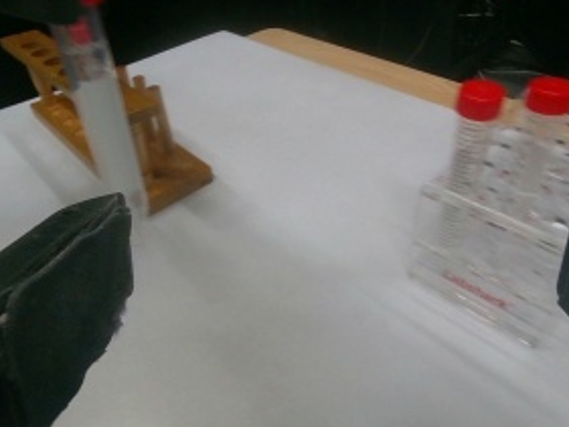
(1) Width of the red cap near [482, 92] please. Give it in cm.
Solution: 1.8 centimeters
